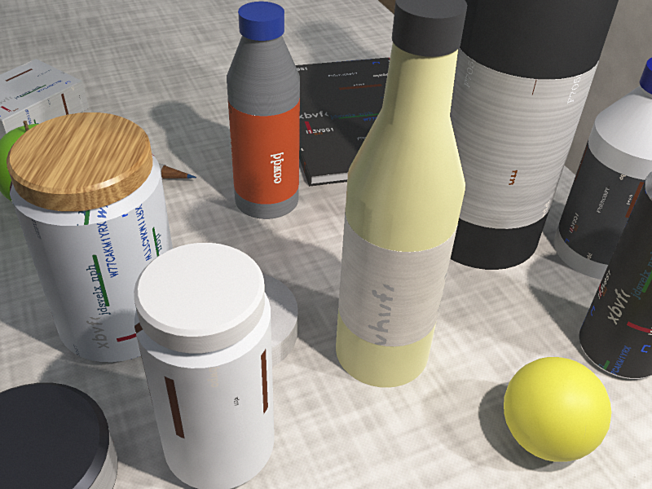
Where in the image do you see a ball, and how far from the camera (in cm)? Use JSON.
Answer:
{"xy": [557, 409], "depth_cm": 36.0}

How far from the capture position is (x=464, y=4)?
0.958 ft

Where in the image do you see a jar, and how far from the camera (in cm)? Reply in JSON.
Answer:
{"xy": [90, 224], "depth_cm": 35.3}

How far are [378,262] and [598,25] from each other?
183 mm

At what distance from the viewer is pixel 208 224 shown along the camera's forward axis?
532 mm

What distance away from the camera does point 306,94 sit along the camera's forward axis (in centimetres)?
65.6

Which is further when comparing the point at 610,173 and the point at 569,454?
the point at 610,173

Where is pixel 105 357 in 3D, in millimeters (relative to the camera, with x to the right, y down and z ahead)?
(-134, 69, 424)

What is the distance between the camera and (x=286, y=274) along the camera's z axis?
1.628 feet

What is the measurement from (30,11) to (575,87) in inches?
24.90

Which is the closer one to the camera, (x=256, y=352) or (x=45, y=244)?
(x=256, y=352)

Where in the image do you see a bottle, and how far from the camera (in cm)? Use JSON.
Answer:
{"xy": [264, 115], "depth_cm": 47.5}

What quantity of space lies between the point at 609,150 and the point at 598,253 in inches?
3.19

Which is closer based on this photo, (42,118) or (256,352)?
(256,352)

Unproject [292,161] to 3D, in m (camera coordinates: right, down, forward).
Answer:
(-0.025, -0.061, 0.515)

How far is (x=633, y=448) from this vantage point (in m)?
0.402

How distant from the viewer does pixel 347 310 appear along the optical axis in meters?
0.401

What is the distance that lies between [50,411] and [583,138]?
802 millimetres

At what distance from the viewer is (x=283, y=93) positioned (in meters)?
0.469

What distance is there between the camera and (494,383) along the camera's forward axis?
433 millimetres
